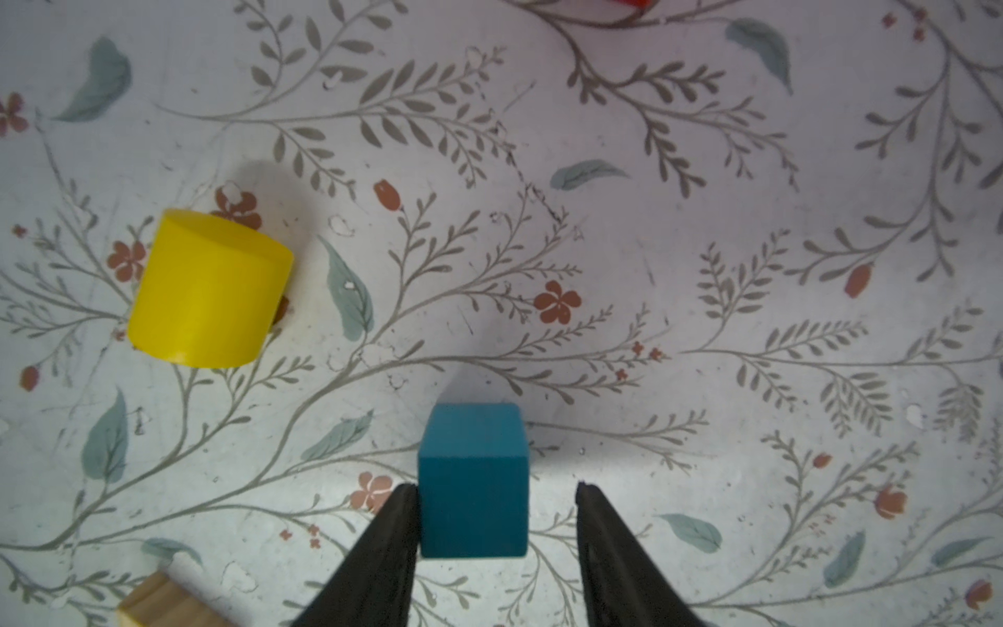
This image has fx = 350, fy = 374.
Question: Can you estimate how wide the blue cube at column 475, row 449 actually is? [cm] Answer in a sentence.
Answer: The width of the blue cube at column 475, row 449 is 2.8 cm.

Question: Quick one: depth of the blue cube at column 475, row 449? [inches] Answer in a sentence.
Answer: The z-distance from the camera to the blue cube at column 475, row 449 is 3.6 in.

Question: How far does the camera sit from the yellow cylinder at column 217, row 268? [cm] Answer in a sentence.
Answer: Looking through the camera, the yellow cylinder at column 217, row 268 is about 8.3 cm away.

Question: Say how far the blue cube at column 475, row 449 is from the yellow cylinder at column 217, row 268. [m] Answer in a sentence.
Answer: As the crow flies, the blue cube at column 475, row 449 to the yellow cylinder at column 217, row 268 is 0.076 m.

